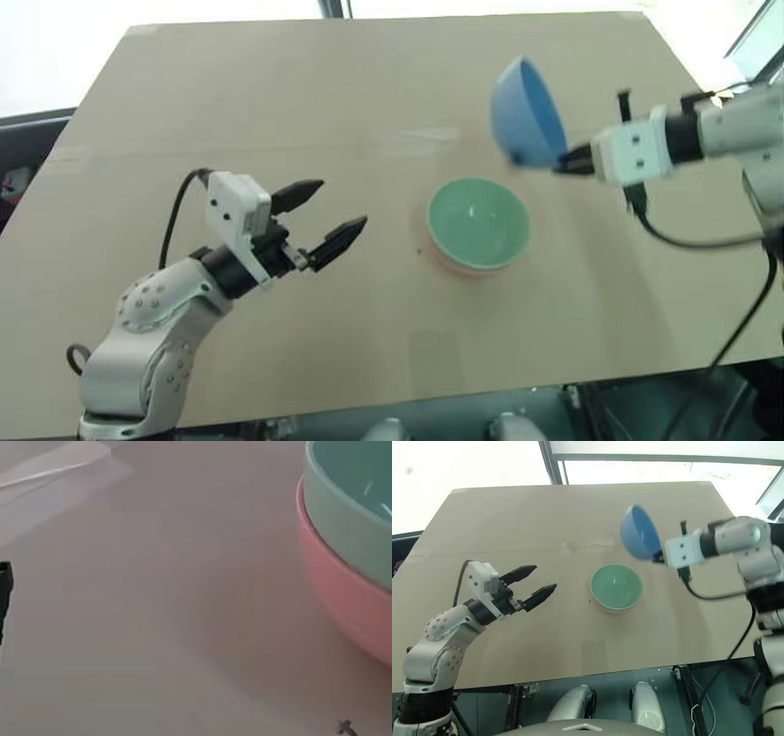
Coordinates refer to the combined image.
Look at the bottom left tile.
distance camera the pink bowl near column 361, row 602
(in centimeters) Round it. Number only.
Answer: 24
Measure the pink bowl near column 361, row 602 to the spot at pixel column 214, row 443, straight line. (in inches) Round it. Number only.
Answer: 9
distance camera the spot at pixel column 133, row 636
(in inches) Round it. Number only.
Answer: 11
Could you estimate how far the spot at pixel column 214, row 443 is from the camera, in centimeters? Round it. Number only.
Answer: 44
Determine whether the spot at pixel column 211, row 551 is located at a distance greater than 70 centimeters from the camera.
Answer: no
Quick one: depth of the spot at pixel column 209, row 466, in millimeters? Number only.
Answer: 408
